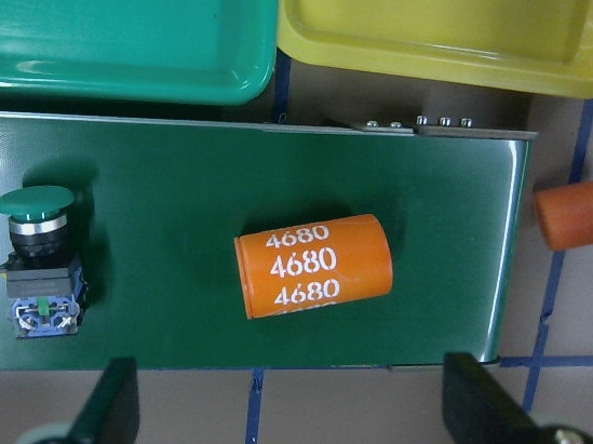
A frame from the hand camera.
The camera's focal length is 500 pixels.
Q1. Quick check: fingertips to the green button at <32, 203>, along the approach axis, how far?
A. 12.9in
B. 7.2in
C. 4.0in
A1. C.

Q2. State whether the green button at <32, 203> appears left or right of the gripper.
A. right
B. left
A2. B.

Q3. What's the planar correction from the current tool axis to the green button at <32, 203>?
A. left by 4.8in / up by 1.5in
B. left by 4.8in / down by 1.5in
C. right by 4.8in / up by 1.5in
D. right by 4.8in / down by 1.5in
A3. A.

